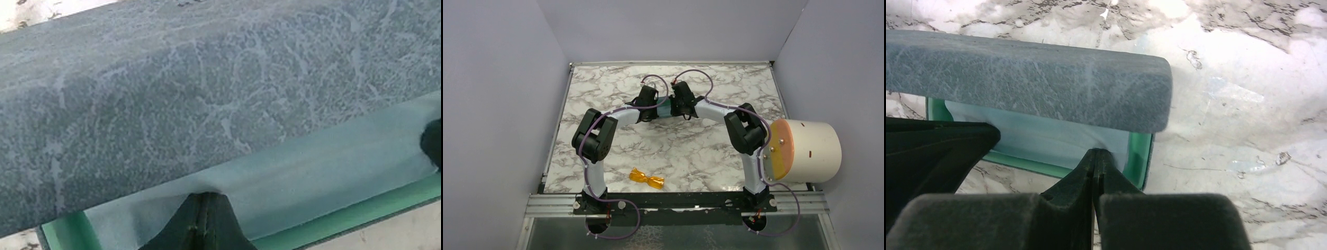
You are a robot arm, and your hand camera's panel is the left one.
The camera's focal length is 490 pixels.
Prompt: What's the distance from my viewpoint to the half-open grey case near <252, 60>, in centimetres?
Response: 6.5 cm.

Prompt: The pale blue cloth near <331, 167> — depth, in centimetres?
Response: 15.9 cm.

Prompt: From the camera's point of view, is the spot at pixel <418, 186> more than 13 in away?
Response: Nope.

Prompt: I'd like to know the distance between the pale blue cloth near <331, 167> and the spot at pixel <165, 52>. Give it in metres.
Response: 0.107 m.

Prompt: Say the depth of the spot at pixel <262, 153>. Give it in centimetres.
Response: 15.3 cm.

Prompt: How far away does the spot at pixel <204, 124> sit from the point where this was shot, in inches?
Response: 2.6 in.

